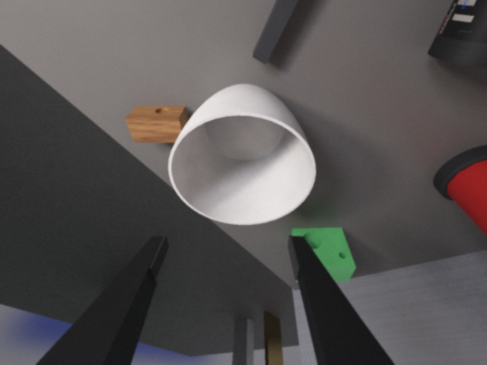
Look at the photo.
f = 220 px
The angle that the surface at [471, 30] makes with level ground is 60 degrees.
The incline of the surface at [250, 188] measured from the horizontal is 83 degrees.
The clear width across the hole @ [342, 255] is 0.5 in.
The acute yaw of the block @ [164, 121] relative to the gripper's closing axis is 0 degrees.
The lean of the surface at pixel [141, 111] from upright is 0 degrees.
